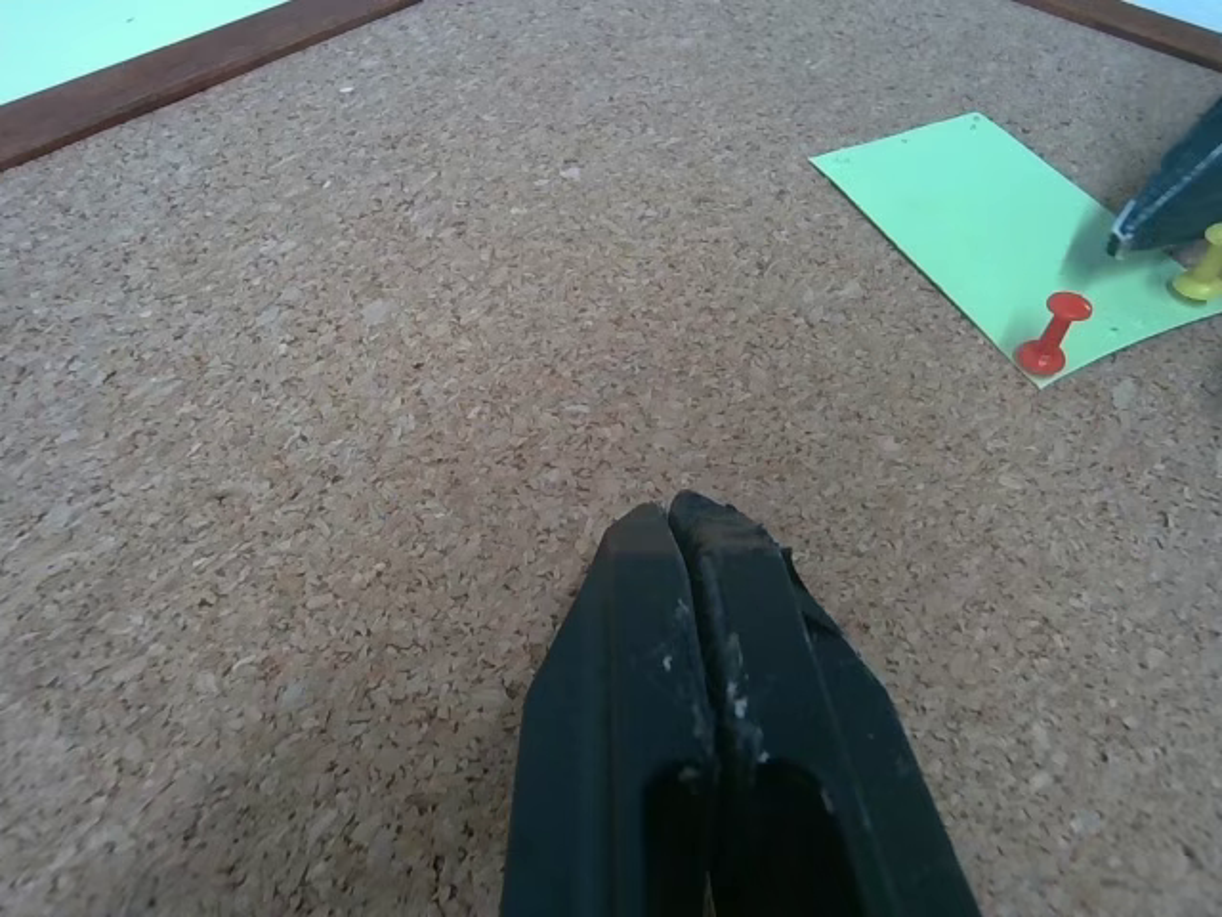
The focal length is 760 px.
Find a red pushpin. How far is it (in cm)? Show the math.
Position in the image: (1041, 354)
Edges: (1031, 372), (1080, 294)
Apparent size = sqrt((1080 - 1031)^2 + (372 - 294)^2) = 92 px
Physical size ≈ 1.4 cm
Depth = focal length * physical size / apparent size = 760 * 1.4 / 92 = 11.6 cm
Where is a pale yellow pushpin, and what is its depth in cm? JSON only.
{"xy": [1198, 285], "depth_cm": 13.9}
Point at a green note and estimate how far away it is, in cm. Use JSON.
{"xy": [982, 214], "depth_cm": 15.4}
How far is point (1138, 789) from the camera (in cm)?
8.9
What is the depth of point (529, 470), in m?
0.111
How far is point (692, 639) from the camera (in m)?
0.068
